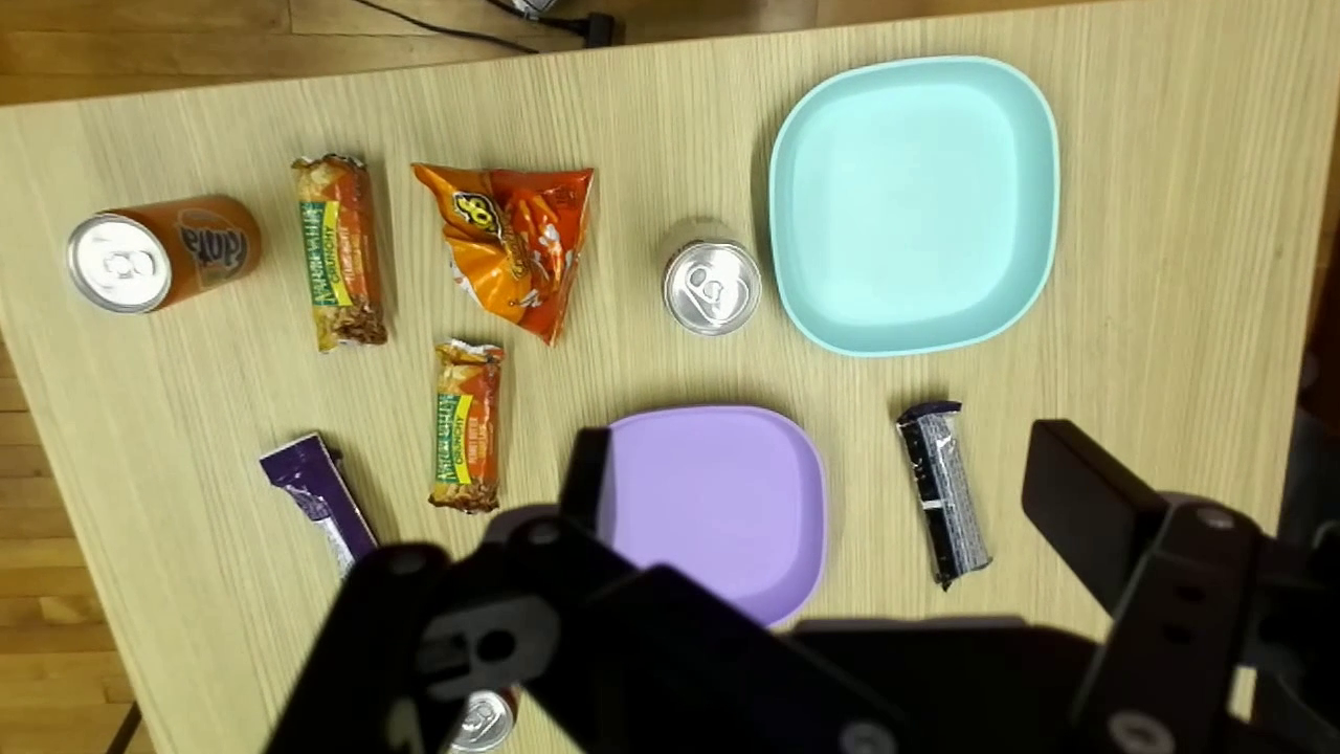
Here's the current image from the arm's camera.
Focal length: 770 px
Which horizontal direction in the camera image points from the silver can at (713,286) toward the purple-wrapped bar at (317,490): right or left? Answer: left
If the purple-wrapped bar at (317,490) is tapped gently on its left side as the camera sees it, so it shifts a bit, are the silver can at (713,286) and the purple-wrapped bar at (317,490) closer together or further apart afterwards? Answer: closer together
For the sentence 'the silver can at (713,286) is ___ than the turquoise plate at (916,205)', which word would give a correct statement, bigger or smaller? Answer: smaller
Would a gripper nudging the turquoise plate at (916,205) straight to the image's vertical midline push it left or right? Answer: left
